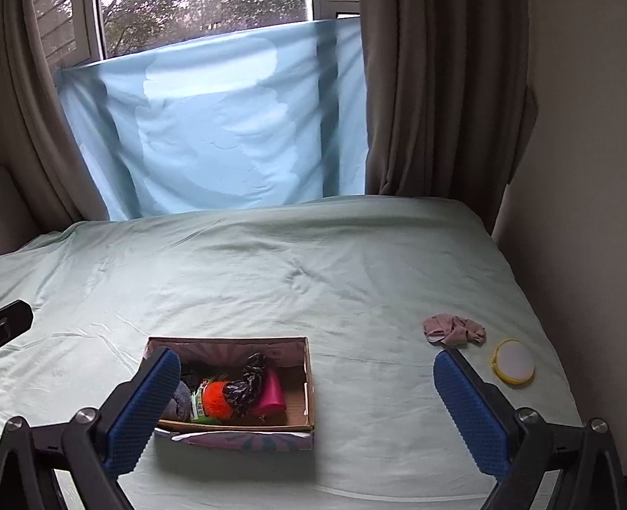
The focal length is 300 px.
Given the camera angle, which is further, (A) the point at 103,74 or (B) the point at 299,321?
(A) the point at 103,74

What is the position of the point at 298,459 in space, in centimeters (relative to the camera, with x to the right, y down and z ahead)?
(-2.2, 32.9, 40.4)

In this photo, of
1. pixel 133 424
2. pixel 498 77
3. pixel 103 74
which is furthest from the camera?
pixel 103 74

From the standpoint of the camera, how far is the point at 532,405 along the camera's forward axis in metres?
0.41

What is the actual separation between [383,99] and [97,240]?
3.491ft

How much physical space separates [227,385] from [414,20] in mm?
928

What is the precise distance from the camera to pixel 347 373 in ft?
1.73

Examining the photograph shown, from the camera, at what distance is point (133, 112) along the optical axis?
2.989 ft

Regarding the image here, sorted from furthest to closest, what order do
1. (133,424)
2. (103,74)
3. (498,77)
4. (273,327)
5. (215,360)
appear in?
(103,74) > (498,77) > (273,327) > (215,360) > (133,424)

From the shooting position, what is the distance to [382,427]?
0.44 metres

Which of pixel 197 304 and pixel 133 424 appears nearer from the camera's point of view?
pixel 133 424

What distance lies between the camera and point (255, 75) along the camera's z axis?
88.7 centimetres

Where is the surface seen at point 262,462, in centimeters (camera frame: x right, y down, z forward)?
(-8.2, 33.7, 40.0)

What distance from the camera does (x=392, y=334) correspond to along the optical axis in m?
0.59

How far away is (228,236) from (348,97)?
62.5cm

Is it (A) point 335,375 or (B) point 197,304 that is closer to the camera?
(A) point 335,375

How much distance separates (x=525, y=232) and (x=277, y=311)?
822 mm

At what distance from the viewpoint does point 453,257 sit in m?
0.74

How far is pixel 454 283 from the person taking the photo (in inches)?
26.58

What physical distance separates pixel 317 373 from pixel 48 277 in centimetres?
95.6

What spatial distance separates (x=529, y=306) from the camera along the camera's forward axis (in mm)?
589

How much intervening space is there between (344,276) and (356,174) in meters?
0.54

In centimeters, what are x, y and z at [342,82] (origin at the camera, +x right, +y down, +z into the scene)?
(10.2, -59.2, 91.0)
